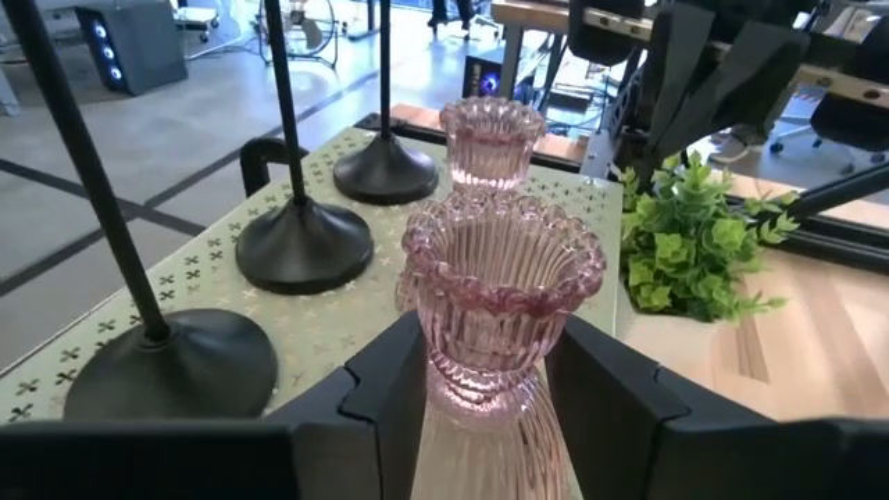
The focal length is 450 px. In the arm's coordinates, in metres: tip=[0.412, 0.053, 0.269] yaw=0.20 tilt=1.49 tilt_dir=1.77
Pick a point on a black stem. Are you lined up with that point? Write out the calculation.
Black stem: pixel (128, 261)
Where the gripper would land if lowered vertically: (489, 333)
Gap right in the image ≈ -0.107 m
Gap up in the image ≈ 0.030 m
Image right, in the arm's axes = (cos(yaw), sin(yaw)) = (cos(0.20), sin(0.20)) = (0.980, 0.199)
Image up, in the arm's axes = (-sin(yaw), cos(yaw)) = (-0.199, 0.980)
Move = gap right * image right + gap up * image up = -0.107 * (0.980, 0.199) + 0.030 * (-0.199, 0.980) = (-0.111, 0.008) m
Target = tip + move = (0.412, 0.053) + (-0.111, 0.008) = (0.301, 0.061) m
Distance to move = sqrt((-0.111)^2 + 0.008^2) = 0.111 m
Lined up (within 0.02 m)? 0.111 >= 0.02, so no
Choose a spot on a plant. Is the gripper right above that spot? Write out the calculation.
Plant: pixel (692, 236)
Where the gripper would land if lowered vertically: (489, 333)
Gap right in the image ≈ 0.151 m
Gap up in the image ≈ 0.178 m
Image right, in the arm's axes = (cos(yaw), sin(yaw)) = (cos(0.20), sin(0.20)) = (0.980, 0.199)
Image up, in the arm's axes = (-sin(yaw), cos(yaw)) = (-0.199, 0.980)
Move = gap right * image right + gap up * image up = 0.151 * (0.980, 0.199) + 0.178 * (-0.199, 0.980) = (0.113, 0.204) m
Target = tip + move = (0.412, 0.053) + (0.113, 0.204) = (0.525, 0.257) m
Distance to move = sqrt(0.113^2 + 0.204^2) = 0.233 m
Lined up (within 0.02 m)? 0.233 >= 0.02, so no
